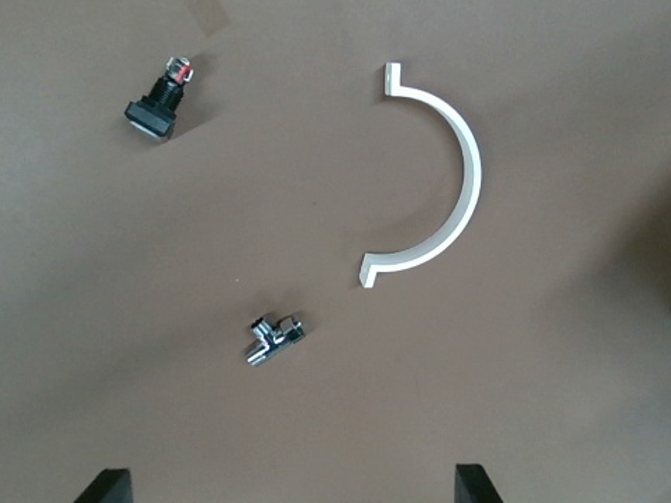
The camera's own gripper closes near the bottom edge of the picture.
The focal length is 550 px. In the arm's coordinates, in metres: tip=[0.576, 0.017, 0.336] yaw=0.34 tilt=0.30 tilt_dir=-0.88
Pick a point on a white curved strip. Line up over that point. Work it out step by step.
White curved strip: at (403, 259)
Going straight down, the gripper lands at: (276, 204)
Gap right in the image: about 0.112 m
Gap up in the image: about -0.053 m
Image right, in the arm's axes = (cos(yaw), sin(yaw)) = (cos(0.34), sin(0.34)) = (0.943, 0.333)
Image up, in the arm's axes = (-sin(yaw), cos(yaw)) = (-0.333, 0.943)
Move = gap right * image right + gap up * image up = 0.112 * (0.943, 0.333) + (-0.053) * (-0.333, 0.943) = (0.123, -0.013) m
New position = tip + move = (0.576, 0.017) + (0.123, -0.013) = (0.699, 0.004) m
Distance to move = sqrt(0.123^2 + (-0.013)^2) = 0.124 m
Lined up already (within 0.02 m)? 0.124 >= 0.02, so no
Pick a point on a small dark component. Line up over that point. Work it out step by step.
Small dark component: at (152, 114)
Going straight down, the gripper lands at: (276, 204)
Gap right in the image: about -0.086 m
Gap up in the image: about 0.083 m
Image right, in the arm's axes = (cos(yaw), sin(yaw)) = (cos(0.34), sin(0.34)) = (0.943, 0.333)
Image up, in the arm's axes = (-sin(yaw), cos(yaw)) = (-0.333, 0.943)
Move = gap right * image right + gap up * image up = -0.086 * (0.943, 0.333) + 0.083 * (-0.333, 0.943) = (-0.109, 0.050) m
New position = tip + move = (0.576, 0.017) + (-0.109, 0.050) = (0.467, 0.067) m
Distance to move = sqrt((-0.109)^2 + 0.050^2) = 0.120 m
Lined up already (within 0.02 m)? 0.120 >= 0.02, so no
